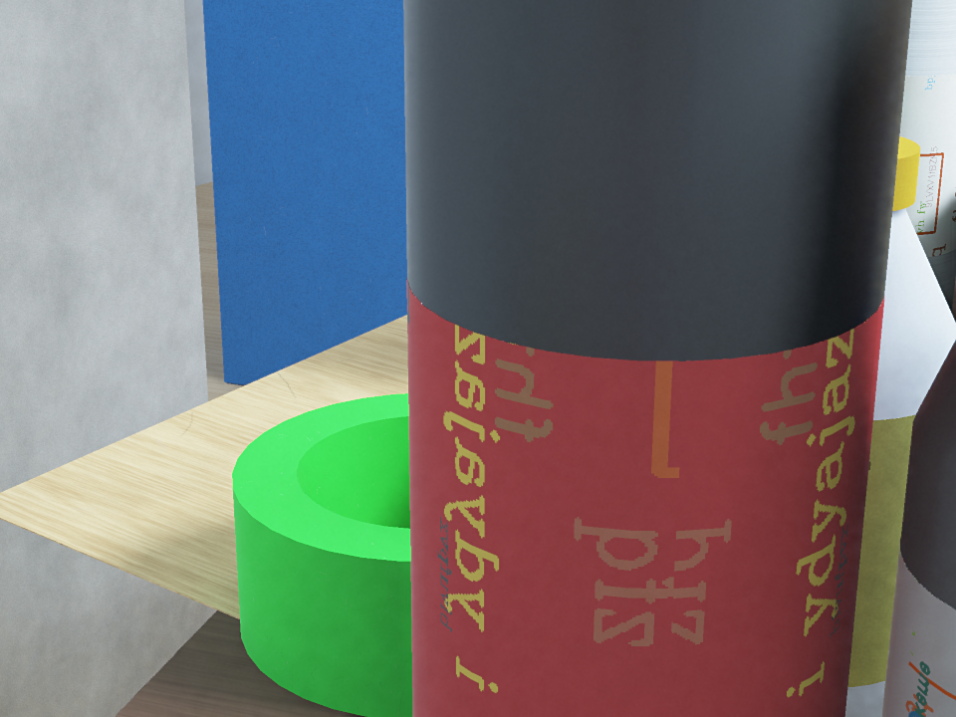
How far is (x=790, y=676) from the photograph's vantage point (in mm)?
308

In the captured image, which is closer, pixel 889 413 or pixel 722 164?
pixel 722 164

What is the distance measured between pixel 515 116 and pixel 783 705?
4.71 inches

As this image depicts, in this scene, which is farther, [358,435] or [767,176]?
[358,435]

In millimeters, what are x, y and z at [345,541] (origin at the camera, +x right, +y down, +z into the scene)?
(-35, 48, 447)

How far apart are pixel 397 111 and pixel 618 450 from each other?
7.358 ft

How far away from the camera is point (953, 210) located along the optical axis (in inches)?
27.39

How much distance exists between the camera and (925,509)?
28.6 cm

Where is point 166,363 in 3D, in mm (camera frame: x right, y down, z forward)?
(-200, 4, 1094)

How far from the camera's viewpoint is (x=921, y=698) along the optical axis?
0.29 metres

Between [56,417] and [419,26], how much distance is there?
73.5 cm

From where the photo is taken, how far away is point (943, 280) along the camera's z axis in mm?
705

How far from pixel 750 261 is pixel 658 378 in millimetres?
24

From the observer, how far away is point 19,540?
95.5cm

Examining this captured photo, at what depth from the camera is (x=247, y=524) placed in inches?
18.30

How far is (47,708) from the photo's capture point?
100.6 centimetres

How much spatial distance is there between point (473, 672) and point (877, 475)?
0.15 metres

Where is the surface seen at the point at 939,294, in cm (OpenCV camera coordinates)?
(11.5, -1.6, 42.4)

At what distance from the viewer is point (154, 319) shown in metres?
1.07

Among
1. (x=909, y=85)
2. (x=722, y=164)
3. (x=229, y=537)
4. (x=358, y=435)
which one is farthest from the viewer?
(x=909, y=85)

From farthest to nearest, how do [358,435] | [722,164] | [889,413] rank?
1. [358,435]
2. [889,413]
3. [722,164]

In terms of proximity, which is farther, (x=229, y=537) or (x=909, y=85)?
(x=909, y=85)

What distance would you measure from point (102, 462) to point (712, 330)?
1.225ft
